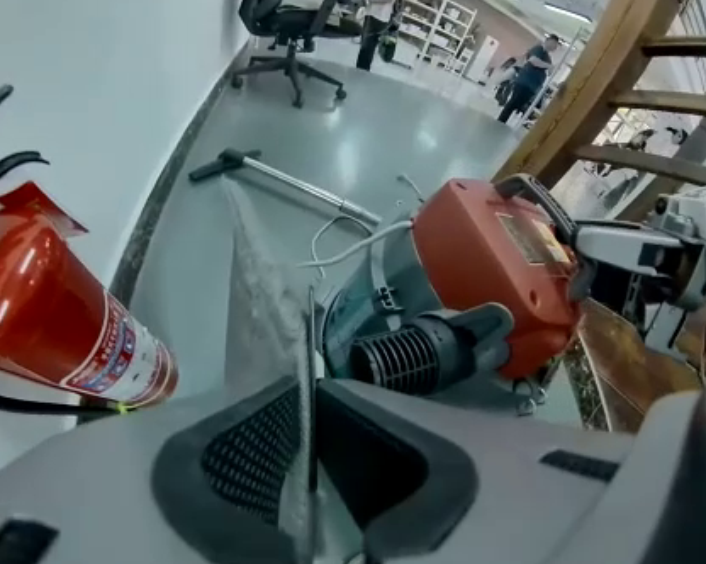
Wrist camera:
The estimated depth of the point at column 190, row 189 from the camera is 625 mm.
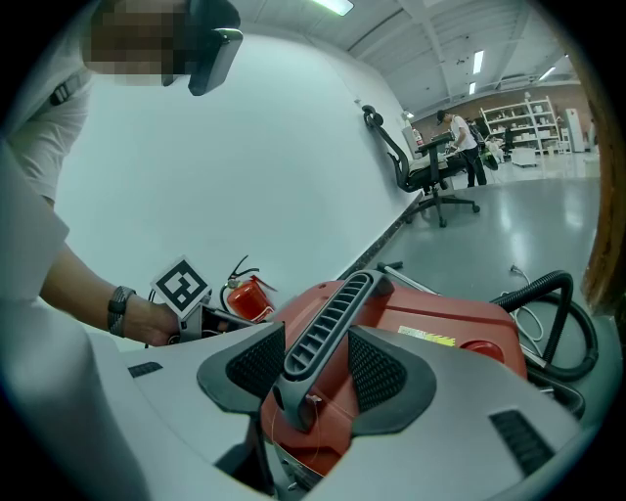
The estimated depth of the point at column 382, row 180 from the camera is 1174 mm.
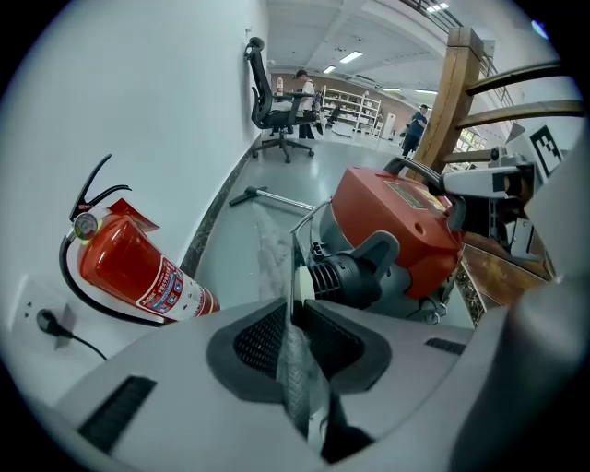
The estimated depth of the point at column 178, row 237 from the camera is 406 mm.
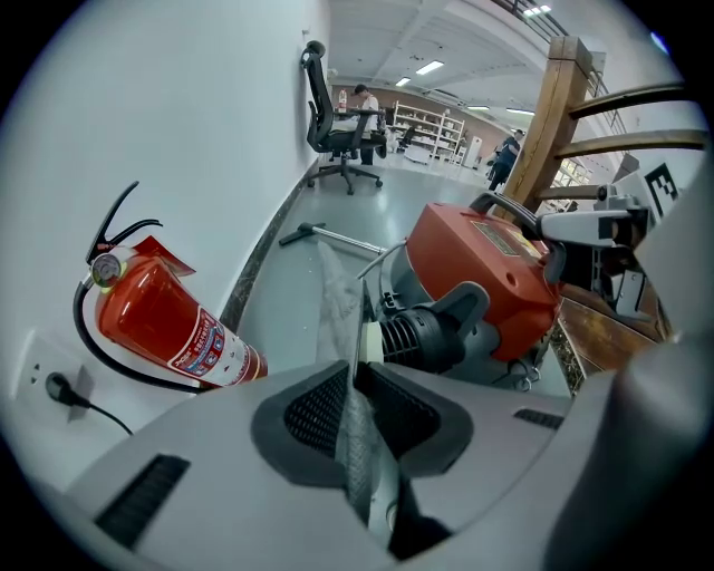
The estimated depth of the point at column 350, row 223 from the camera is 969 mm.
